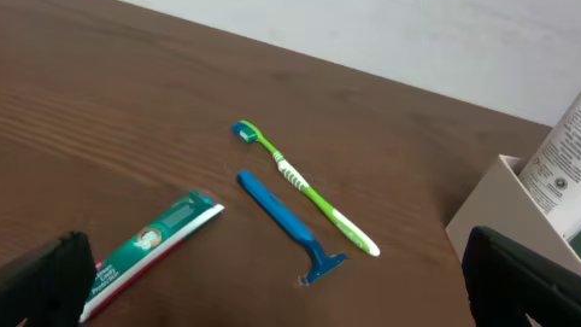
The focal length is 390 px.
In a horizontally flipped, selfie-style version of this photo, is the teal toothpaste tube at 195,210 on the right or left? right
From the camera's view, is it false that the teal toothpaste tube at 195,210 is to the left of the gripper? no
